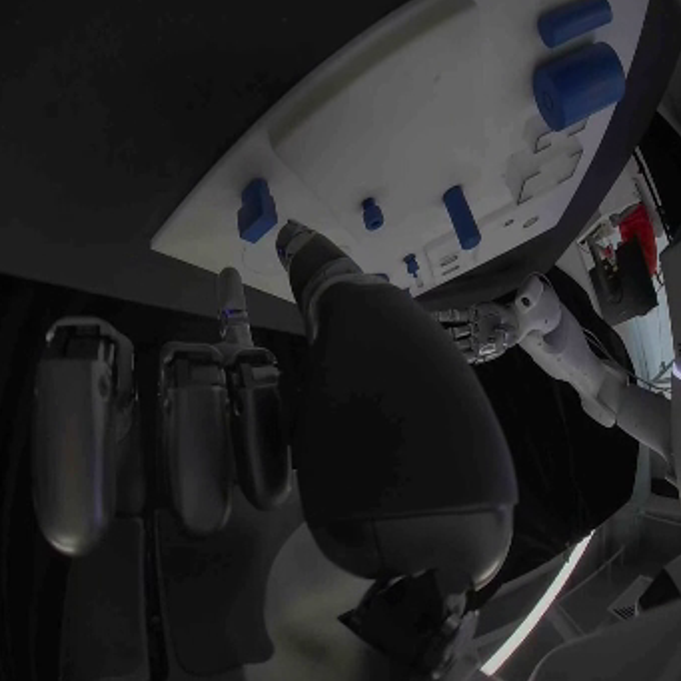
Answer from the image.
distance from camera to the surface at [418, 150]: 14.3 cm.
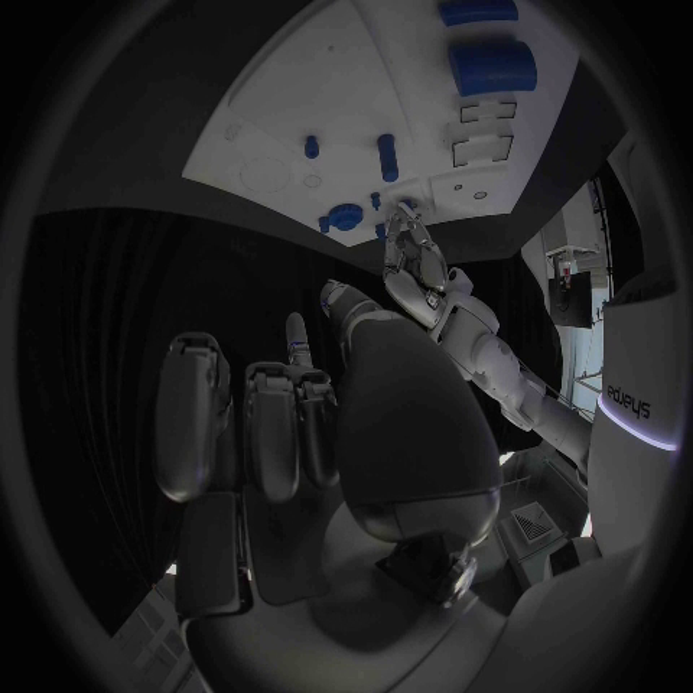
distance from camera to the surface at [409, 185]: 23.4 cm.
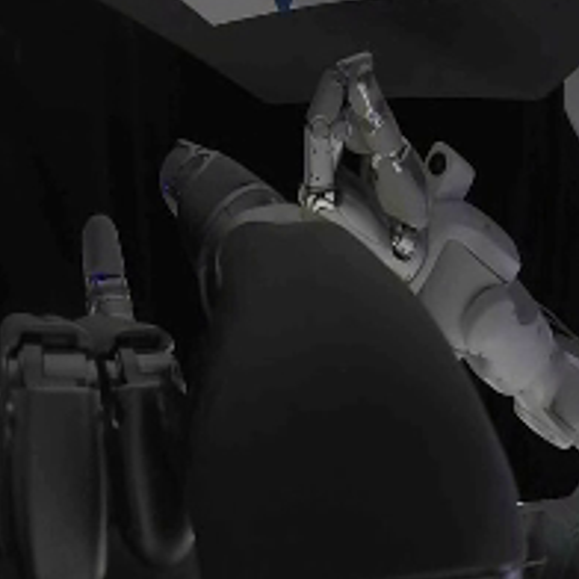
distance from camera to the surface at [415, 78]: 65.2 cm.
